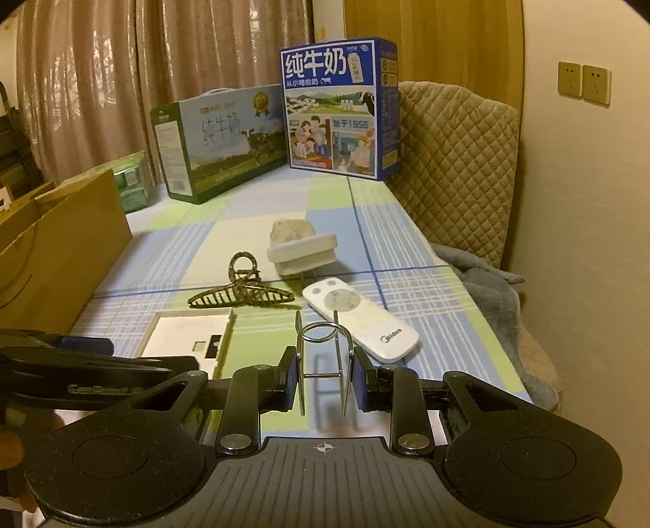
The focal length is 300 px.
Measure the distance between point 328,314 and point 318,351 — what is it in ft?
0.110

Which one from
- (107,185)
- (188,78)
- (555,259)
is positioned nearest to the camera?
(107,185)

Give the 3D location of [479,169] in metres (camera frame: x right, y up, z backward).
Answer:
(0.385, 0.276, -0.650)

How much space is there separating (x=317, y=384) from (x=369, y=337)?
2.11 inches

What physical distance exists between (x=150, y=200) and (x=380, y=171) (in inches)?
19.71

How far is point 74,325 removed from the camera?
10.86 inches

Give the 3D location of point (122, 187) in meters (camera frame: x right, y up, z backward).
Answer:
(-0.418, 0.192, -0.503)

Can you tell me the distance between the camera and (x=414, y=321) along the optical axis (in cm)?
26.2

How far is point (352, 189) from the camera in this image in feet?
1.742

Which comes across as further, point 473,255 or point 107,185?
point 473,255

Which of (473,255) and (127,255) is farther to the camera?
(473,255)

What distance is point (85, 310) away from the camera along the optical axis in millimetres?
299

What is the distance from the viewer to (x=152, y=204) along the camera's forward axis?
0.567 metres

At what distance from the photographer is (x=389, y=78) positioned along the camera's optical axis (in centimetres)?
46.7

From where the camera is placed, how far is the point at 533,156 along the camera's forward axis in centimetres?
63.7

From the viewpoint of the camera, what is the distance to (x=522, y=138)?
2.163 ft

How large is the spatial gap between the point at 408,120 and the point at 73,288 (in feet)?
2.269

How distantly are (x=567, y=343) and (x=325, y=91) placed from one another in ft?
2.700

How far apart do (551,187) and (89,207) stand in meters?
0.958

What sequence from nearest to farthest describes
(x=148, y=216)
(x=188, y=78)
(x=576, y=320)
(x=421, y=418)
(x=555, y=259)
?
1. (x=421, y=418)
2. (x=148, y=216)
3. (x=576, y=320)
4. (x=555, y=259)
5. (x=188, y=78)

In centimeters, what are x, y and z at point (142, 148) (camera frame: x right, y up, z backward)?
(-97.5, 70.5, -129.9)

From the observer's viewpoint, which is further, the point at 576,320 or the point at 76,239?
the point at 576,320

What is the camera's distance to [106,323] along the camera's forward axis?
278 mm
